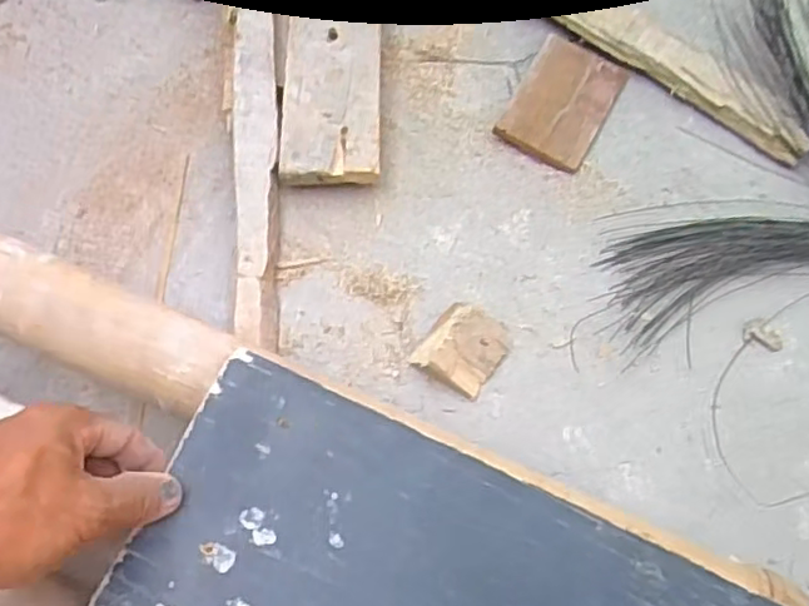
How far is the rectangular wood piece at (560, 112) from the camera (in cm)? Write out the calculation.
Edge pixels: (590, 50), (531, 156)
Real size ≈ 10.2 cm
Apparent size = sqrt((590 - 531)^2 + (156 - 50)^2) = 121 px
Focal length ≈ 800 px
Depth = focal length * real size / apparent size = 800 * 10.2 / 121 = 67.4 cm
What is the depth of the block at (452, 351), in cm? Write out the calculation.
Edge pixels: (485, 312), (439, 380)
Real size ≈ 6.1 cm
Apparent size = sqrt((485 - 439)^2 + (380 - 312)^2) = 82 px
Depth = focal length * real size / apparent size = 800 * 6.1 / 82 = 59.5 cm
